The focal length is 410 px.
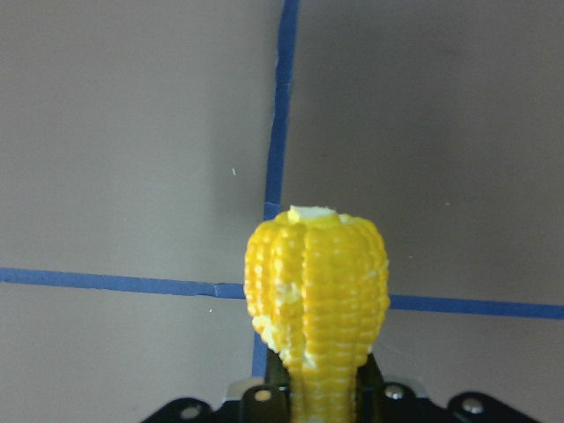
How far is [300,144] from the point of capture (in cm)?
24.7

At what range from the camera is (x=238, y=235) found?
0.846 ft

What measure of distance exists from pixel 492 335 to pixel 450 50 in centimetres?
18.2

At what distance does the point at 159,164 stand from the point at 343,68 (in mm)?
124

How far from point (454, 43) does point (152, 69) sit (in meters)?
0.175

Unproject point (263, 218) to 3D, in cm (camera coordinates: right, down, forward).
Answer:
(-1.3, 0.3, 25.6)

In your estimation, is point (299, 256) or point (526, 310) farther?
point (526, 310)

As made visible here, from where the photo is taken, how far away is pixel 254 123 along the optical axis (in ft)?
0.802

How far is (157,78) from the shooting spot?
0.787ft

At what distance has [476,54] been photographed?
0.770 feet

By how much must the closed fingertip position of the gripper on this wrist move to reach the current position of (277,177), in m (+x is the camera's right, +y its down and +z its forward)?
(-0.017, -0.079, 0.090)

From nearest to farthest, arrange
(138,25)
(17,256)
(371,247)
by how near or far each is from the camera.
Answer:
(371,247), (138,25), (17,256)

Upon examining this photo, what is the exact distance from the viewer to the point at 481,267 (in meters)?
0.260

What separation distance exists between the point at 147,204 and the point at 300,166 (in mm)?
98

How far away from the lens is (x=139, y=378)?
0.278 meters

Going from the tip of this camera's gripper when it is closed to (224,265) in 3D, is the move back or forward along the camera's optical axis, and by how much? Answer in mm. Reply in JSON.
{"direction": "forward", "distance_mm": 101}

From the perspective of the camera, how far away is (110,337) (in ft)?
0.892

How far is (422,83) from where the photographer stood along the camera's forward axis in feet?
0.783

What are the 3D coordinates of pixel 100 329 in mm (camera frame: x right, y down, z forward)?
(-122, 77, 271)

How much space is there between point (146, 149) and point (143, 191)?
26mm

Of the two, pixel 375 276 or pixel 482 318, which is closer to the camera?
pixel 375 276

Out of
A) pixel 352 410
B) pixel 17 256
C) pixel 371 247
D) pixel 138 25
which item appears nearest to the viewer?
pixel 352 410

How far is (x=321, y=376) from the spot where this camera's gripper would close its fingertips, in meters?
0.039

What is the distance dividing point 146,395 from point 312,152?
199 mm

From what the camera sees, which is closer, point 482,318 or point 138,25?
point 138,25

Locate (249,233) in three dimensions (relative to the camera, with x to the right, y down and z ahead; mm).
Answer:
(-22, 13, 258)

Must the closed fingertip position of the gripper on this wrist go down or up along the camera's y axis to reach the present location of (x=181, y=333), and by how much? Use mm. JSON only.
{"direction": "down", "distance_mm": 22}
